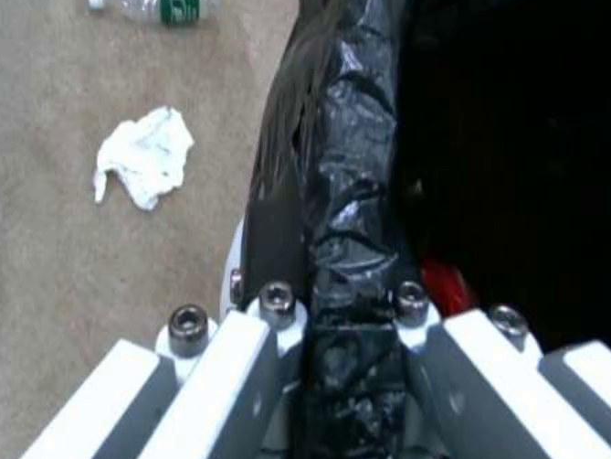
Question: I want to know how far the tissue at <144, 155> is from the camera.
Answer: That's 51.5 cm.

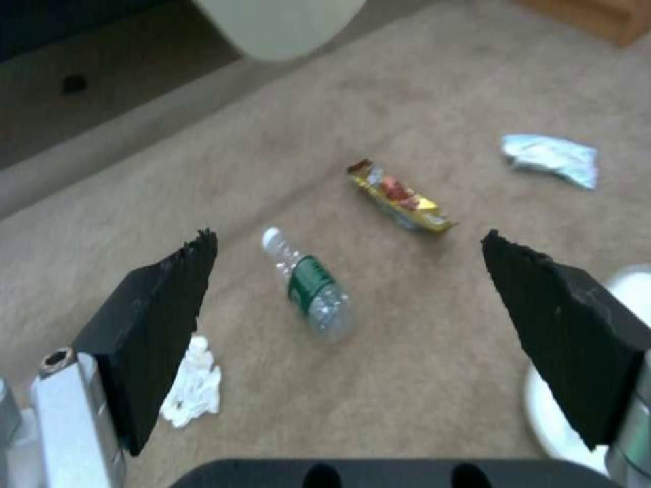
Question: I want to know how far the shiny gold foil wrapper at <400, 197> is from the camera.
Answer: That's 56.1 cm.

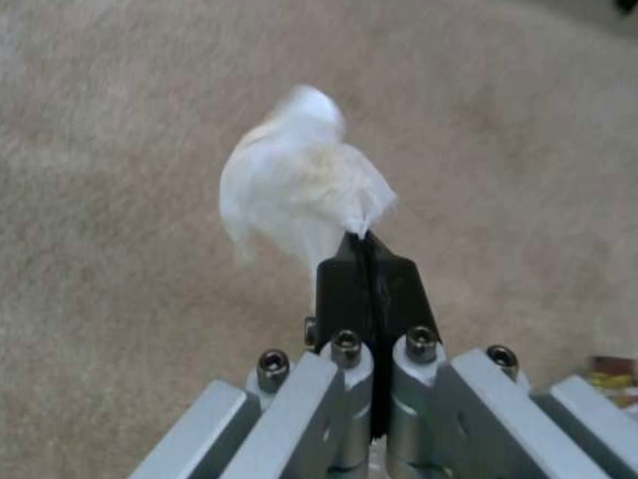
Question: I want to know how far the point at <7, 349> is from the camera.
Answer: That's 24.7 cm.

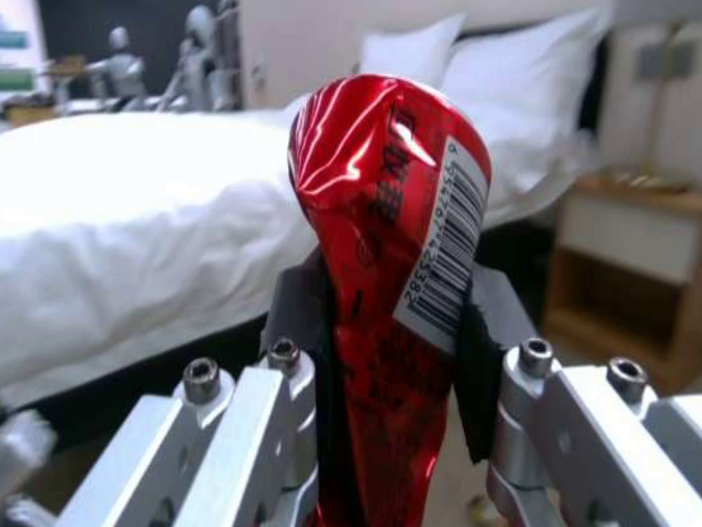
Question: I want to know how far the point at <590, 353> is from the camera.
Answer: That's 133.8 cm.

